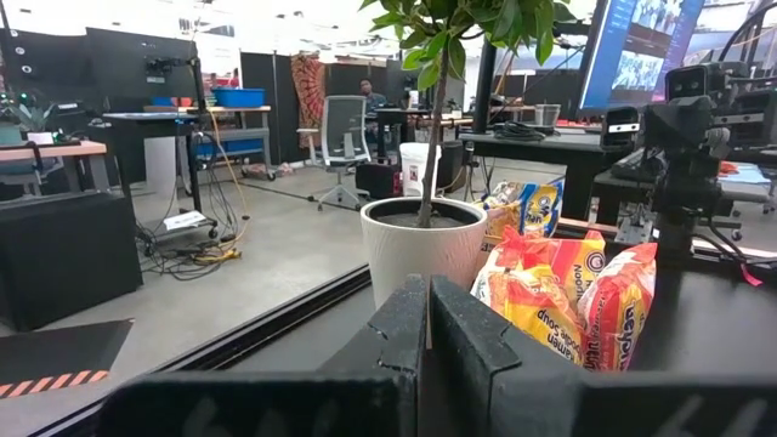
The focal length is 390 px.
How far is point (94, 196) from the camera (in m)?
2.17
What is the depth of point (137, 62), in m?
2.69
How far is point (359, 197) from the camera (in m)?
4.48
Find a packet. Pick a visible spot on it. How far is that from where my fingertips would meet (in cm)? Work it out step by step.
Where the fingertips would meet: at (428, 291), depth ≈ 11.0 cm
Packet: at (613, 305), depth ≈ 28.0 cm
Ahead = object depth - fingertip depth = 28.0 - 11.0 = 17.0 cm
Right of the fingertips ≈ 14.9 cm
Down from the fingertips ≈ 4.0 cm
Total distance = sqrt(ahead^2 + right^2 + down^2) = sqrt(17.0^2 + 14.9^2 + 4.0^2) = 23.0 cm
